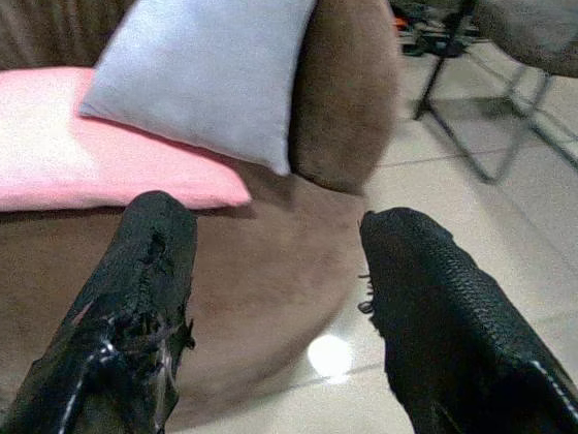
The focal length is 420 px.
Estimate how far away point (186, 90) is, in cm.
50.5
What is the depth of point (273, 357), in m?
0.54
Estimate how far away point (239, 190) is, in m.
0.57
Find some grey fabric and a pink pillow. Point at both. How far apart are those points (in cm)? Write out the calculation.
Grey fabric: pixel (196, 69), depth ≈ 50.6 cm
Pink pillow: pixel (22, 152), depth ≈ 52.1 cm
Gap in the image plane ≈ 24.0 cm
Depth gap = 52.1 - 50.6 = 1.5 cm
Total distance = sqrt(gap in the image plane^2 + depth gap^2) = sqrt(24.0^2 + 1.5^2) = 24.0 cm
